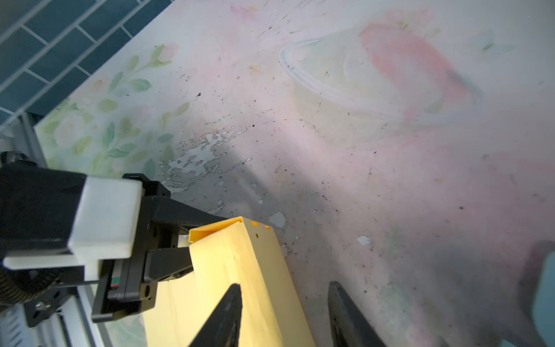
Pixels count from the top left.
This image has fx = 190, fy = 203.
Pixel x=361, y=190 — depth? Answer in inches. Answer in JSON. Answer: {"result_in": 9.2}
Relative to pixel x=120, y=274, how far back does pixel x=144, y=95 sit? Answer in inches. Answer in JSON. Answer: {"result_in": 8.6}
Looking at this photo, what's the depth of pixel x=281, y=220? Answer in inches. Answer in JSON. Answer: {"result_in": 9.6}
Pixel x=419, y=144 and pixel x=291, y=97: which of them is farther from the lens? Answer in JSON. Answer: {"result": "pixel x=291, y=97"}
